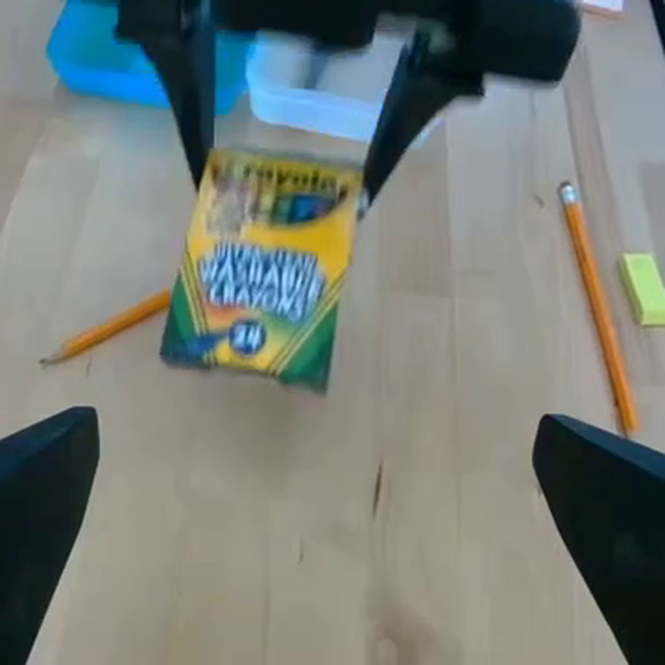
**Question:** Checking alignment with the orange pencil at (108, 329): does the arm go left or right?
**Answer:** left

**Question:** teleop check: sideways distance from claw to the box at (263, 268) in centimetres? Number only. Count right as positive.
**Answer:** -1.1

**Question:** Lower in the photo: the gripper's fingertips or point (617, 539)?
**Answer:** point (617, 539)

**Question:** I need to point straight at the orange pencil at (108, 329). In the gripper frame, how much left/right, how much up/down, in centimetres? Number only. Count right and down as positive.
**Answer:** [-9.9, 5.6]

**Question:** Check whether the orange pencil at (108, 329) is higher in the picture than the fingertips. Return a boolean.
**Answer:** true

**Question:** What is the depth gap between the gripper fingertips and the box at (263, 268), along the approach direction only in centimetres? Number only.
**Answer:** 14.8

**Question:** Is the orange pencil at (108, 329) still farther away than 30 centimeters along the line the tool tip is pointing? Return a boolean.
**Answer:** false

